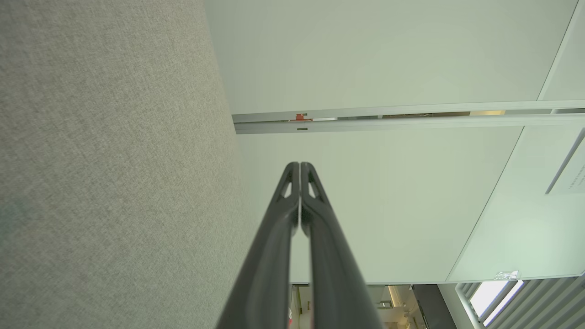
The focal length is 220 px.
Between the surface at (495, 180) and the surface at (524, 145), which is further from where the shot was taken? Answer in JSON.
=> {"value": "surface at (495, 180)"}
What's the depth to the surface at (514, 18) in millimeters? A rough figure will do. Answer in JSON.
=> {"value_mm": 496}
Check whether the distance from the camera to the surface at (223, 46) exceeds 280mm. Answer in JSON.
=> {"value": true}
